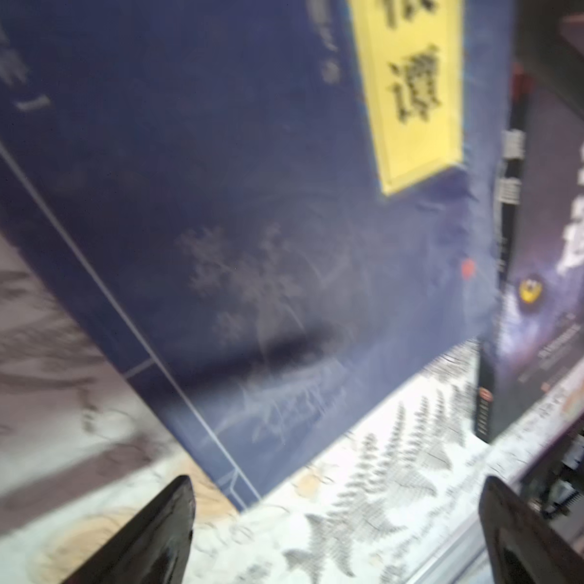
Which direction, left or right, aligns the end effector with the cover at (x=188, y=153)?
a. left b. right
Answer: a.
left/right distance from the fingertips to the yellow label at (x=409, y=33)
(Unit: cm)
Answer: 1.8 cm to the right
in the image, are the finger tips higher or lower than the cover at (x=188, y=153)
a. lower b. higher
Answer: a.
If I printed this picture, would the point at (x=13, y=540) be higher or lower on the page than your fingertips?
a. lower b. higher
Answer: a.
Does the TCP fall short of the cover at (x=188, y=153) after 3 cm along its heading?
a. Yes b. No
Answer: b.
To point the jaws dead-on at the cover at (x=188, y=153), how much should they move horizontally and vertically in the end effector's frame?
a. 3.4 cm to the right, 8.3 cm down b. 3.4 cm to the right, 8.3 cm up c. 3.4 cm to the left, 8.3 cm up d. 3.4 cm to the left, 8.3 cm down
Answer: c.
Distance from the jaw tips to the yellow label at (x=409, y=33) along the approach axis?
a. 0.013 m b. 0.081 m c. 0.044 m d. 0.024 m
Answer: c.
